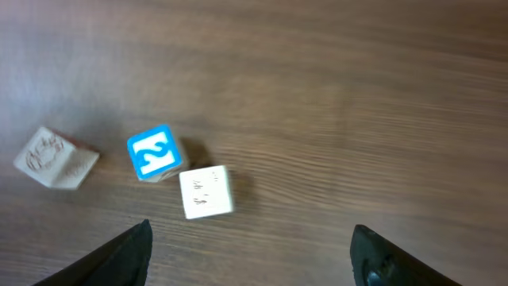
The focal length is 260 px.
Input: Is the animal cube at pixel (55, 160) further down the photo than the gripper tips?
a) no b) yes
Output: a
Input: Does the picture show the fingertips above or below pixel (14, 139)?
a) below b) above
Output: a
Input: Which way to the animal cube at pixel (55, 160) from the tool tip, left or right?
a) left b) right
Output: a
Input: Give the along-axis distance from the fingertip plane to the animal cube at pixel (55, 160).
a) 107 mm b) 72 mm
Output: b
